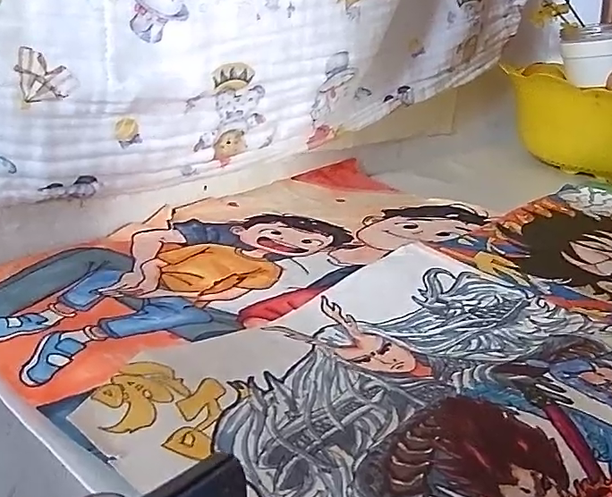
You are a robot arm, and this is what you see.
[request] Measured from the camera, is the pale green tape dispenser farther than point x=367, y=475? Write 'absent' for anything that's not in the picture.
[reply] absent
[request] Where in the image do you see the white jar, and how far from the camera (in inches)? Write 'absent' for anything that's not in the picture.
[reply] x=598, y=52, 23.1 in
